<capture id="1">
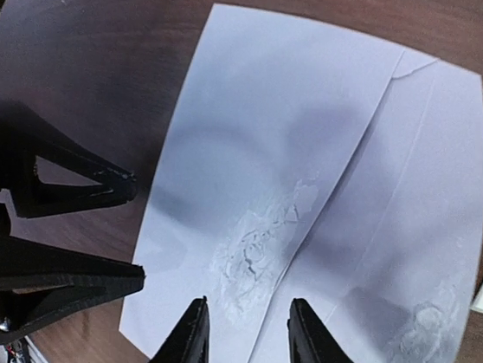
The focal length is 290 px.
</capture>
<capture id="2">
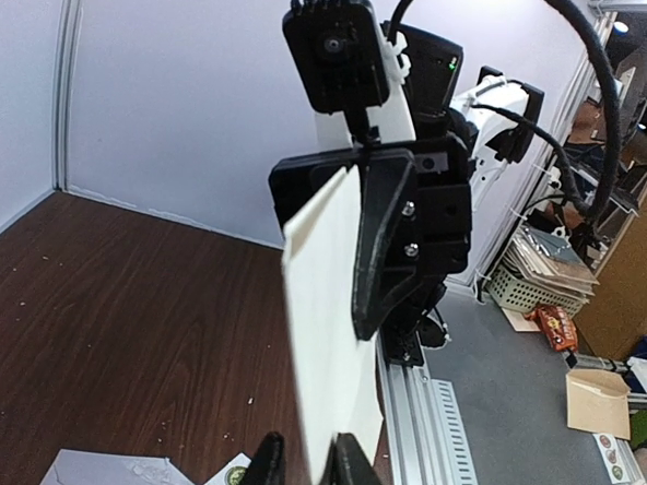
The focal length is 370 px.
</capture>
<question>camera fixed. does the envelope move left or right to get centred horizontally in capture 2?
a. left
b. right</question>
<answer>b. right</answer>
